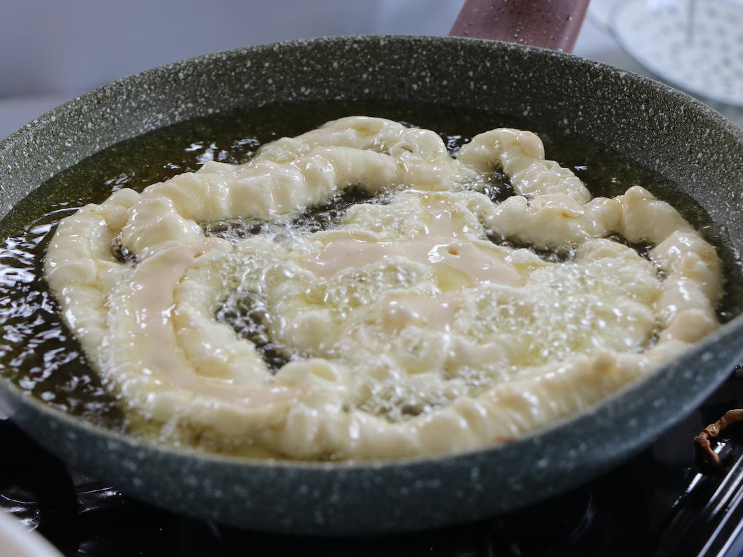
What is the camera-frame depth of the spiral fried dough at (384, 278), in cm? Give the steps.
Edges: (44, 278), (721, 278)
True size across the line of sight ≈ 23.7 cm
Size in pixels = 721 - 44 = 677 px
Focal length ≈ 2640 px
Distance from the camera = focal length · true size / size in pixels = 2640 · 23.7 / 677 = 92.4 cm
